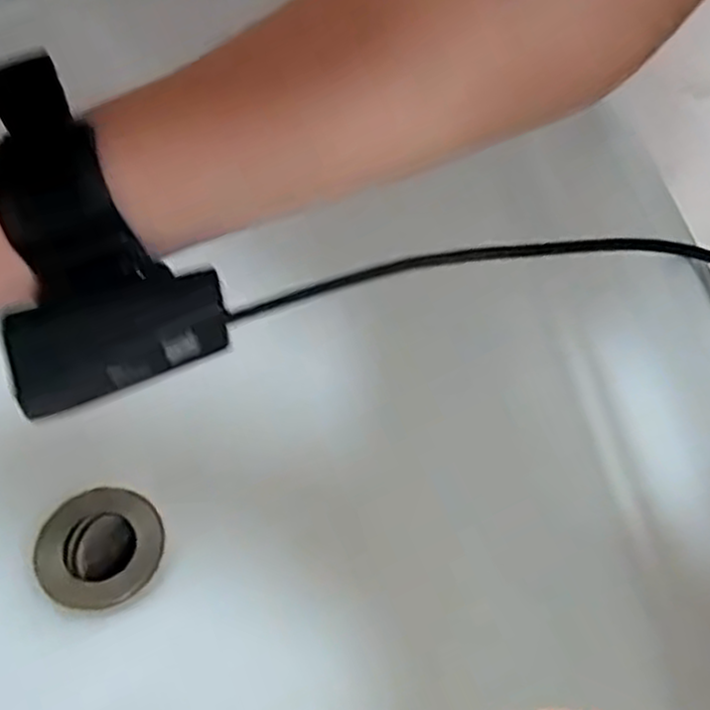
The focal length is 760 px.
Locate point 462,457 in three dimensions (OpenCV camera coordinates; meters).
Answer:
(0.042, 0.039, 0.306)

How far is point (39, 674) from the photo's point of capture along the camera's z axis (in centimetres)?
33.6

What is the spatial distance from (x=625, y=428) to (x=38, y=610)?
26.7 centimetres

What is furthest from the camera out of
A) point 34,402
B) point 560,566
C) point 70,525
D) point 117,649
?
point 70,525

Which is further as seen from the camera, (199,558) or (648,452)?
(199,558)

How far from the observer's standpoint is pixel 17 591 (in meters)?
0.356

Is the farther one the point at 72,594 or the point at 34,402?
the point at 72,594

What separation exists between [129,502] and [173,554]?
0.038 meters

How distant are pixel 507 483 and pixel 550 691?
0.237 ft

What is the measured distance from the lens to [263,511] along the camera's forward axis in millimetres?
381

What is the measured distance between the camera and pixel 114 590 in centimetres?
37.3

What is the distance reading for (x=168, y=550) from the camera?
382 millimetres

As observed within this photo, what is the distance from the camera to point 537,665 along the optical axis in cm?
25.4

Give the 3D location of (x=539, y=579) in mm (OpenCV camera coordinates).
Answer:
(63, 76, 270)

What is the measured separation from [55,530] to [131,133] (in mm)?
225

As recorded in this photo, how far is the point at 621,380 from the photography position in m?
0.293

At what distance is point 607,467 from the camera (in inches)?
11.04

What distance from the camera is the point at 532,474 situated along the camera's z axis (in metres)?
0.292

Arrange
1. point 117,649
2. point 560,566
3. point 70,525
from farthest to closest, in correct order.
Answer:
1. point 70,525
2. point 117,649
3. point 560,566

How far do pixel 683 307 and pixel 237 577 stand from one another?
23.0 cm

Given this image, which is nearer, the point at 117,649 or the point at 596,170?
the point at 117,649

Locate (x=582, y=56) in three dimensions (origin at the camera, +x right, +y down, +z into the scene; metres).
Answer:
(0.076, -0.101, 0.249)
